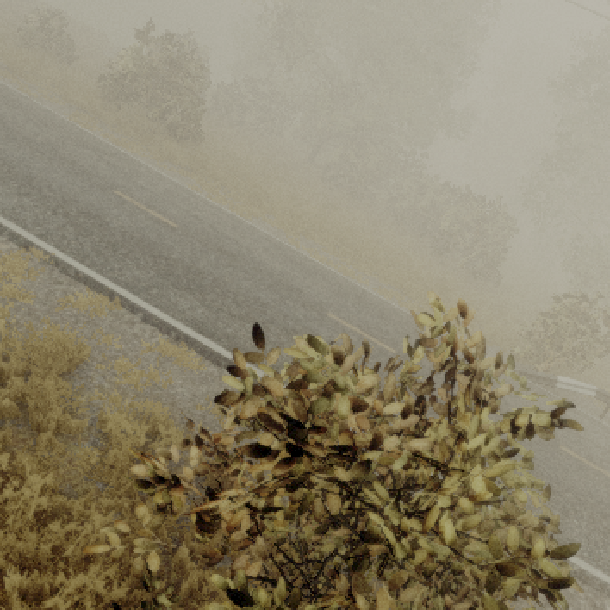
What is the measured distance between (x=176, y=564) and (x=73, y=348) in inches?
126

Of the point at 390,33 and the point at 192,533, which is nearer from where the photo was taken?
the point at 192,533

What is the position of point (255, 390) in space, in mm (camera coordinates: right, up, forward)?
(-285, -544, 3458)

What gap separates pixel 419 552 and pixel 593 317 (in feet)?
48.1

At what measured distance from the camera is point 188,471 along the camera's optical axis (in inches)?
178

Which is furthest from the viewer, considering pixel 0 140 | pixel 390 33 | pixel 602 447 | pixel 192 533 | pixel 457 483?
pixel 390 33

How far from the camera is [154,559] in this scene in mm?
3986

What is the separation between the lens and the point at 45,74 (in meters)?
22.5

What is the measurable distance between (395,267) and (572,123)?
10.4 meters

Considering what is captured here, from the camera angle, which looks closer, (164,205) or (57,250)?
(57,250)

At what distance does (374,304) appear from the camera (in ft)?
48.2

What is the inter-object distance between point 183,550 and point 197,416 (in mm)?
2562

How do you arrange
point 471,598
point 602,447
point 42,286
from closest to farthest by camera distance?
point 471,598, point 42,286, point 602,447

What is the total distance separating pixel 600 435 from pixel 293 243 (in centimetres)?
1016

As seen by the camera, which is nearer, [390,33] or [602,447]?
[602,447]

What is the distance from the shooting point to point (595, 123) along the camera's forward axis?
79.3 ft

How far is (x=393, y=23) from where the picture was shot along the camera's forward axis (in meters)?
26.1

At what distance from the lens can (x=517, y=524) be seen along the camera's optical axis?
3.89 m

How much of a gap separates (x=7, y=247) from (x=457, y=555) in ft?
30.6

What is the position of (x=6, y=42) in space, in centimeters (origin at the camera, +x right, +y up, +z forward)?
(-1144, 1010, 2464)

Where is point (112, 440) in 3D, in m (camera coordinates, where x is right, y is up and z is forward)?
(-2.06, -1.52, 6.28)

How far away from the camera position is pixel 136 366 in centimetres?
836
